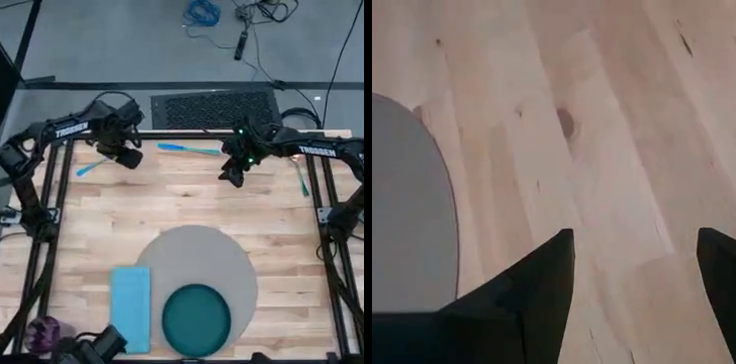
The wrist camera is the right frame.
(1) So how far away from us is the spot at (374, 147) in this picture? A rough figure will do.
Solution: Approx. 331 mm.
(2) Would you say the spot at (588, 137) sits under 500 mm away from the camera? Reply YES or NO.
Solution: YES.
(3) distance from camera to the spot at (704, 213)? A rough figure will do.
Solution: Approx. 179 mm.
(4) Less than 90 mm between the lens and the spot at (629, 266)? Reply YES or NO.
Solution: NO.
